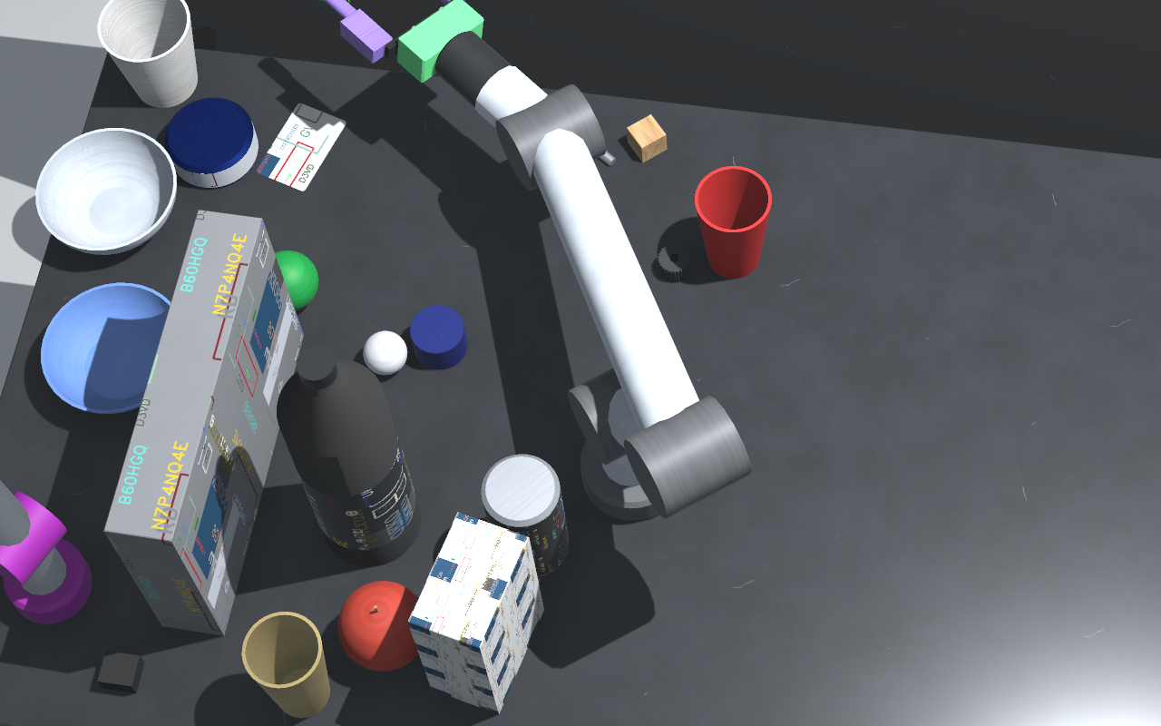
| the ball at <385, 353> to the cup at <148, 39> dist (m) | 0.43 |
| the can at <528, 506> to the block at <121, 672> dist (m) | 0.38 |
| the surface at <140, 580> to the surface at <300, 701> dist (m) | 0.17 |
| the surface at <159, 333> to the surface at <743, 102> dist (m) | 0.68 |
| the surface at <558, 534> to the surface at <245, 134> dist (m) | 0.52 |
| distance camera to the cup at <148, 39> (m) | 2.34 |
